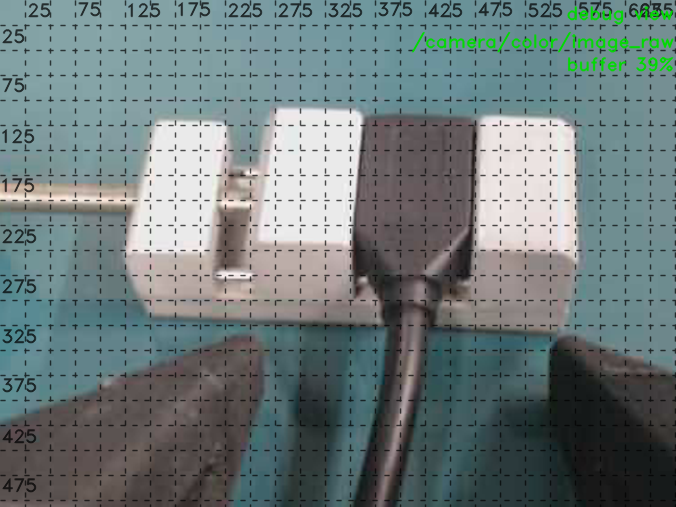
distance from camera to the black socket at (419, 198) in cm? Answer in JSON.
{"value_cm": 14.4}
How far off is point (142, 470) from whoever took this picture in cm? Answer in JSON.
{"value_cm": 9.5}
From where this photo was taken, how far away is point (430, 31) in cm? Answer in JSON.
{"value_cm": 19.8}
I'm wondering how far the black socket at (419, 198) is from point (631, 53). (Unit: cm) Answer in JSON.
{"value_cm": 7.0}
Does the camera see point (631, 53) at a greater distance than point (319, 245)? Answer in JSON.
{"value": true}
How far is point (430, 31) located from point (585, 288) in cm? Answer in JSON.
{"value_cm": 5.7}
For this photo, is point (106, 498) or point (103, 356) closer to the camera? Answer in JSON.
{"value": "point (106, 498)"}
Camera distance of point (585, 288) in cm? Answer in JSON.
{"value_cm": 16.7}
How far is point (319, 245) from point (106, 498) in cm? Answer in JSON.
{"value_cm": 6.1}
